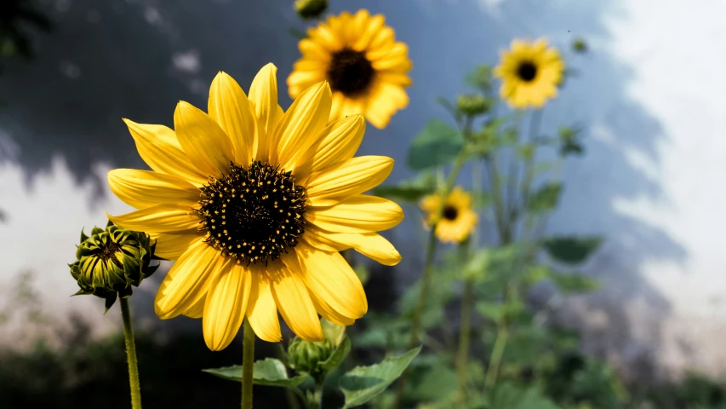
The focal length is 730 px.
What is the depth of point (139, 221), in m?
0.220
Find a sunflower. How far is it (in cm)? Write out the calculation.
Pixel: (259, 210)
Endpoints: (126, 120), (366, 302)
Apparent size = √((366 - 126)² + (302 - 120)²) = 301 px
Real size ≈ 9.6 cm
Depth = focal length · real size / apparent size = 730 · 9.6 / 301 = 23.3 cm
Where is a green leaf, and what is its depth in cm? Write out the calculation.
Pixel: (261, 373)
Endpoints: (202, 370), (308, 377)
Apparent size = √((308 - 202)² + (377 - 370)²) = 106 px
Real size ≈ 3.5 cm
Depth = focal length · real size / apparent size = 730 · 3.5 / 106 = 24.1 cm
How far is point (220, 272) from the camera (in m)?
0.233
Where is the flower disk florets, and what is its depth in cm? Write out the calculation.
Pixel: (254, 212)
Endpoints: (202, 215), (304, 210)
Apparent size = √((304 - 202)² + (215 - 210)²) = 102 px
Real size ≈ 3.4 cm
Depth = focal length · real size / apparent size = 730 · 3.4 / 102 = 24.3 cm
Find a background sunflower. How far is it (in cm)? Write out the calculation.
Pixel: (355, 66)
Endpoints: (304, 38), (408, 96)
Apparent size = √((408 - 304)² + (96 - 38)²) = 119 px
Real size ≈ 6.3 cm
Depth = focal length · real size / apparent size = 730 · 6.3 / 119 = 38.6 cm
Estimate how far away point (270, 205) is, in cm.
24.4
